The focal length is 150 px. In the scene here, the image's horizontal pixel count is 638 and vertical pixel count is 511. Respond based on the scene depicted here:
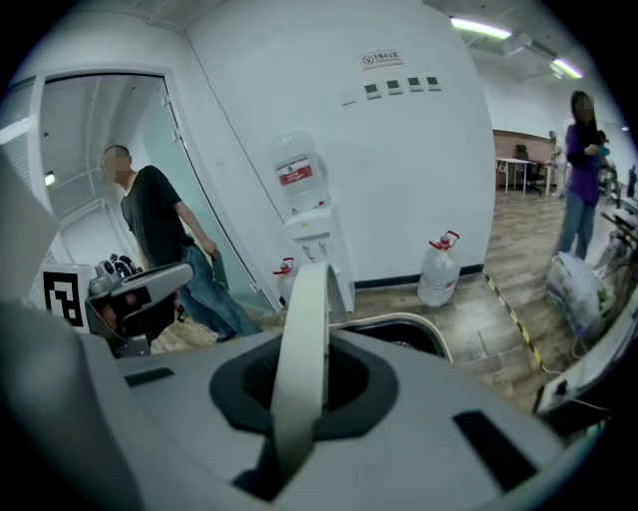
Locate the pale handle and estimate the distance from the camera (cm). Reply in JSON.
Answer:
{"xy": [304, 330], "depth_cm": 8.0}

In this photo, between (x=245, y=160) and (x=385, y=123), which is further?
(x=245, y=160)

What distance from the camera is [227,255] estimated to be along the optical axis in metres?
1.08

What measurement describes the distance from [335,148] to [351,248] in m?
0.69

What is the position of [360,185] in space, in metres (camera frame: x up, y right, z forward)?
(0.423, 0.262, 0.862)

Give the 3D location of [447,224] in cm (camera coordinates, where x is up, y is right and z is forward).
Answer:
(20.1, 86.9, 82.2)

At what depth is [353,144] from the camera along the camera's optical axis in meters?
0.74

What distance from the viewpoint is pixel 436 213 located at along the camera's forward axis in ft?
2.66

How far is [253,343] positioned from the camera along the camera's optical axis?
0.244ft

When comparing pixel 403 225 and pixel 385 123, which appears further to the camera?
pixel 403 225

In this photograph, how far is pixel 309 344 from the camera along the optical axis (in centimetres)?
7.3

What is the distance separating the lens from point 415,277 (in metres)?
1.12

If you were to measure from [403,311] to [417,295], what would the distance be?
189 millimetres

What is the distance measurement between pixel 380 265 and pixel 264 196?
1023mm

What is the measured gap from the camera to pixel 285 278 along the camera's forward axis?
106.3 centimetres

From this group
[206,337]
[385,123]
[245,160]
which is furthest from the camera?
[206,337]

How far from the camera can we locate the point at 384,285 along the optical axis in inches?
48.44

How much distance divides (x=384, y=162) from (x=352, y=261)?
0.74m
